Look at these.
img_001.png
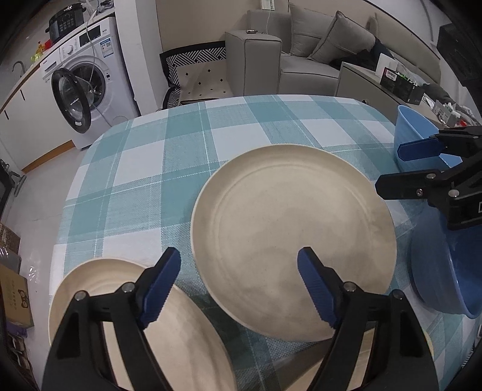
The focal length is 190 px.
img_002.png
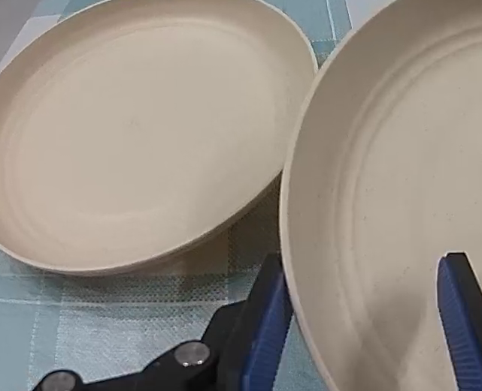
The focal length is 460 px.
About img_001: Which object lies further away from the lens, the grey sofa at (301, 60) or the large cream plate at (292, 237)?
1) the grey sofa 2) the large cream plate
1)
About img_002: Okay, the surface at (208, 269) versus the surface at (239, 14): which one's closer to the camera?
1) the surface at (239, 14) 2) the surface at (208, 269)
2)
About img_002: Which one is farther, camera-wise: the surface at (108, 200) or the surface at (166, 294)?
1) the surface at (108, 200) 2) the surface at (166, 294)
1)
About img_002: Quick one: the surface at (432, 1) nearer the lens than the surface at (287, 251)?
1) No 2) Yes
1)
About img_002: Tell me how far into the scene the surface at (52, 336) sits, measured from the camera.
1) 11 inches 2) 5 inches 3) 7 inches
3)
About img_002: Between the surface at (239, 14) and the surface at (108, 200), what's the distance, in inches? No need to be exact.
5 inches
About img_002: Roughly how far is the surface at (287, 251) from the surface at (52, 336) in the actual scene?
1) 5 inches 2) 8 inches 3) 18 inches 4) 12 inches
1)
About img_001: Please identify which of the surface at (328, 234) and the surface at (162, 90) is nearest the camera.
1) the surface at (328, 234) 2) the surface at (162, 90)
1)
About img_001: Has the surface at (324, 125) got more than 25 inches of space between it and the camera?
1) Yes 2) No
2)
